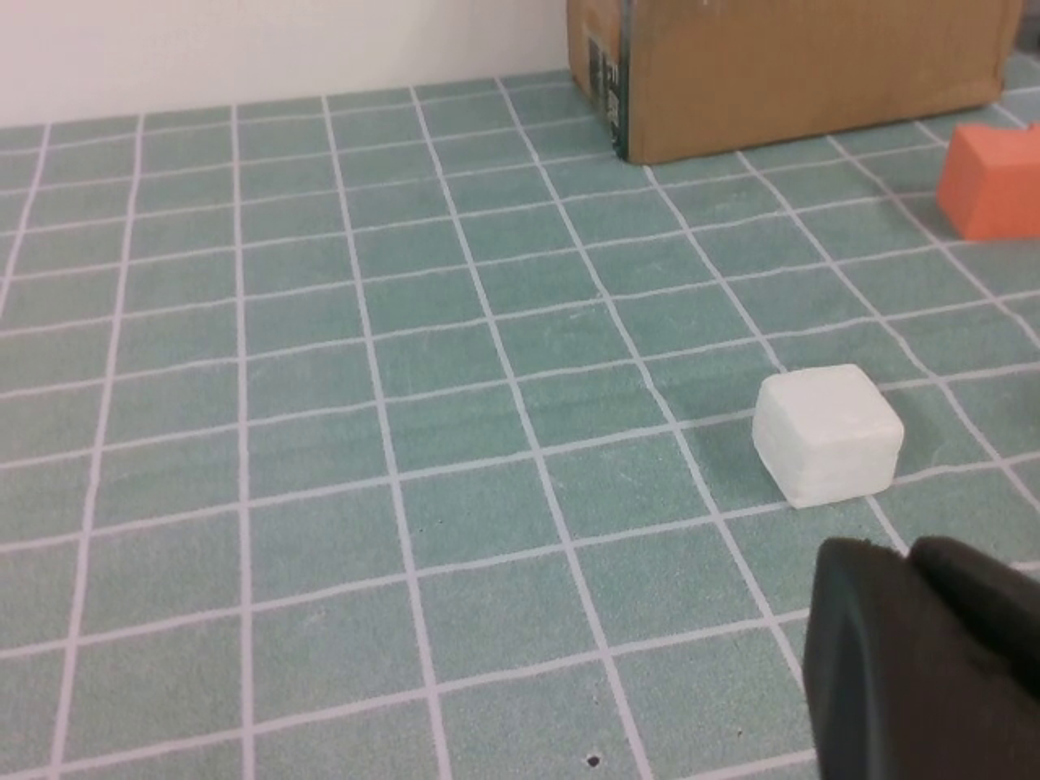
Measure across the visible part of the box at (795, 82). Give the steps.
Real size ≈ 21.5 cm
Opposite edges: (577, 82), (1001, 82)
Apparent size = 1001 - 577 = 424 px
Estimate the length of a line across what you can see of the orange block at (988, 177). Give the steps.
Real size ≈ 4.6 cm
Opposite edges: (988, 127), (988, 238)
Apparent size = 238 - 127 = 111 px
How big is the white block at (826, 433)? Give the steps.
Real size ≈ 4.6 cm
Opposite edges: (756, 448), (898, 419)
Apparent size = sqrt((898 - 756)^2 + (448 - 419)^2) = 145 px
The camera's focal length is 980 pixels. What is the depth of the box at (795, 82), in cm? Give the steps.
Depth = focal length * real size / apparent size = 980 * 21.5 / 424 = 49.7 cm
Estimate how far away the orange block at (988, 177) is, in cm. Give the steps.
Depth = focal length * real size / apparent size = 980 * 4.6 / 111 = 40.6 cm
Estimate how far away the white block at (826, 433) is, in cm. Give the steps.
Depth = focal length * real size / apparent size = 980 * 4.6 / 145 = 31.1 cm
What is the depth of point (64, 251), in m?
0.46
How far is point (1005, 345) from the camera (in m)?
0.38
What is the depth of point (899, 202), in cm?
45.6
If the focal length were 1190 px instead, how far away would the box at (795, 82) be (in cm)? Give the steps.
Depth = focal length * real size / apparent size = 1190 * 21.5 / 424 = 60.3 cm
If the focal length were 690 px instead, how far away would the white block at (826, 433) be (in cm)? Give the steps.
Depth = focal length * real size / apparent size = 690 * 4.6 / 145 = 21.9 cm
